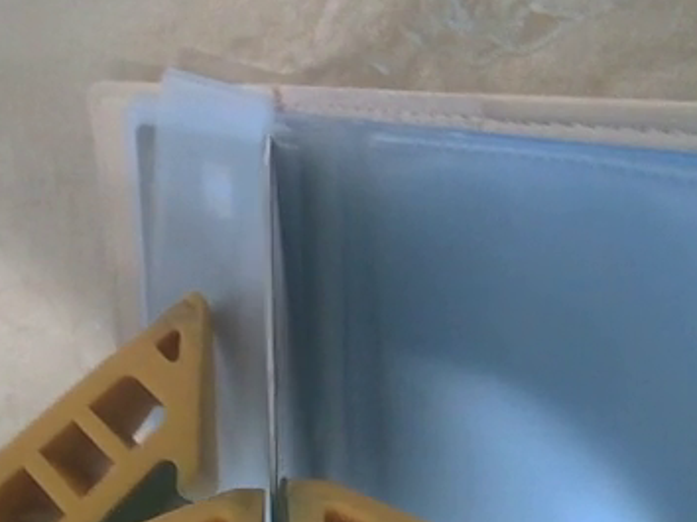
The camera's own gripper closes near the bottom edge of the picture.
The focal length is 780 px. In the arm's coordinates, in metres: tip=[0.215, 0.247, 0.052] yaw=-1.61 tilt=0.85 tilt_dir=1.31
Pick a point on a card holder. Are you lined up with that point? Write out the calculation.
Card holder: at (573, 351)
Where the gripper would land if lowered straight down: (462, 415)
Offset right in the picture ≈ 0.016 m
Offset up in the picture ≈ 0.017 m
Picture right, in the arm's axes = (cos(yaw), sin(yaw)) = (cos(-1.61), sin(-1.61)) = (-0.039, -0.999)
Picture up, in the arm's axes = (-sin(yaw), cos(yaw)) = (0.999, -0.039)
Move = offset right × picture right + offset up × picture up = 0.016 × (-0.039, -0.999) + 0.017 × (0.999, -0.039) = (0.016, -0.017) m
Target = tip + move = (0.215, 0.247) + (0.016, -0.017) = (0.231, 0.230) m
Distance to move = √(0.016² + (-0.017)²) = 0.023 m
Lined up (within 0.02 m)? 0.023 ≥ 0.02, so no
